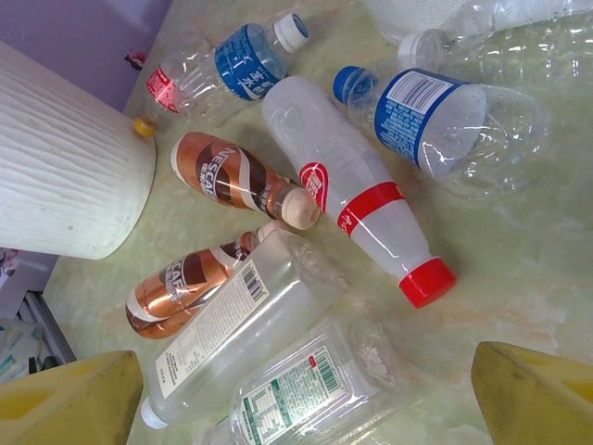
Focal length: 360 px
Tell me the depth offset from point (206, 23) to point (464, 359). Close to -34 centimeters.
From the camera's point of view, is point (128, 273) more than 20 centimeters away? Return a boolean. true
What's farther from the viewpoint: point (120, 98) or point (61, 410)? Point (120, 98) is further away.
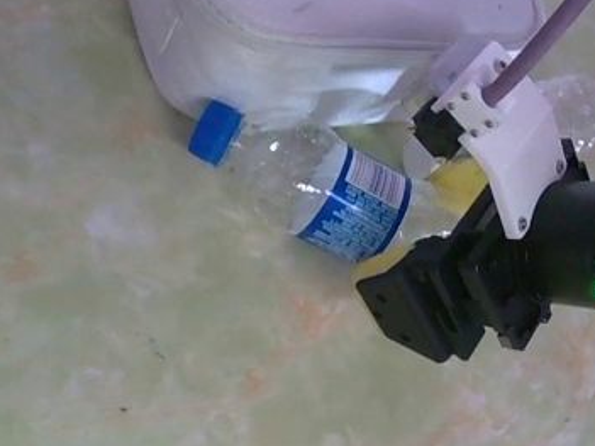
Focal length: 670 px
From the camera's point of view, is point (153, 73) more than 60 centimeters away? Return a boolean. false
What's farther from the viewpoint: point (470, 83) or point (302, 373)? Point (302, 373) is further away.
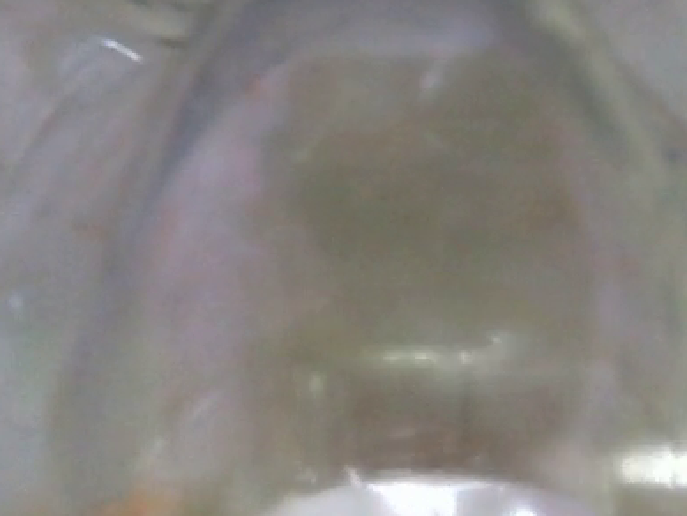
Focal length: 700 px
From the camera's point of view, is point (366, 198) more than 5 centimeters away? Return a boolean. true
